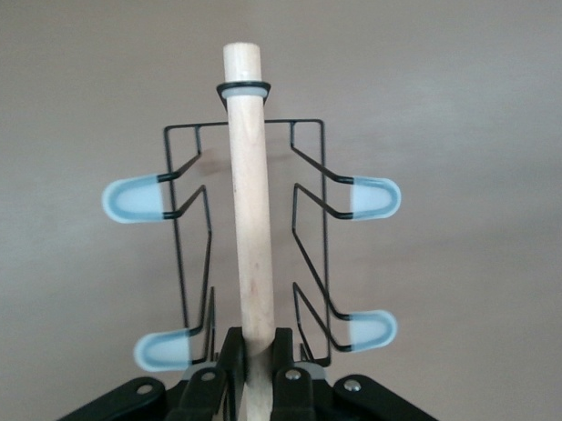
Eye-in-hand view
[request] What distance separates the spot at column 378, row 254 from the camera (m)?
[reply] The camera is 0.426 m from the spot at column 378, row 254.
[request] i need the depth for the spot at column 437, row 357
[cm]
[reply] Roughly 43.1 cm from the viewpoint.
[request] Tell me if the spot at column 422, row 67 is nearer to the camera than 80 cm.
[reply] yep
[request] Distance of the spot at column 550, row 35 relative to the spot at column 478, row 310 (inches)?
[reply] Looks like 13.1 in.
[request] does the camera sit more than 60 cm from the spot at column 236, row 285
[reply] nope
